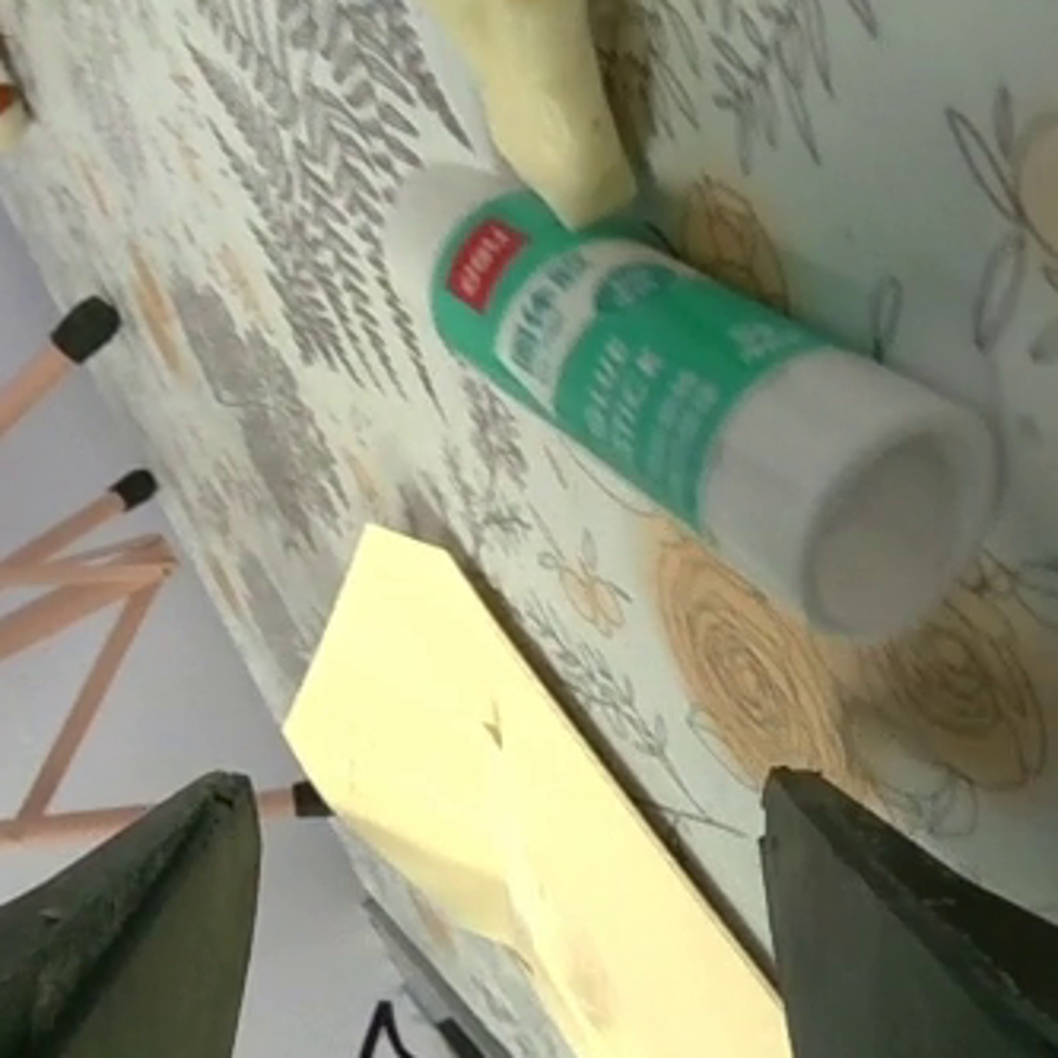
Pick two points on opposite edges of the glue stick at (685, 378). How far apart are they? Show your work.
Real size ≈ 1.7 cm
Endpoints: (633, 481), (730, 291)
Apparent size = √((730 - 633)² + (481 - 291)²) = 213 px
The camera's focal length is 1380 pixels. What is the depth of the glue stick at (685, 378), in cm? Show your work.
Depth = focal length × real size / apparent size = 1380 × 1.7 / 213 = 11.0 cm
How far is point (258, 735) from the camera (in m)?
0.96
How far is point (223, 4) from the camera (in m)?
0.22
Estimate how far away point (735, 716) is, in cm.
17.7
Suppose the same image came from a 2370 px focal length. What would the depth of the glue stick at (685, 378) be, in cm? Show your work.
Depth = focal length × real size / apparent size = 2370 × 1.7 / 213 = 18.9 cm
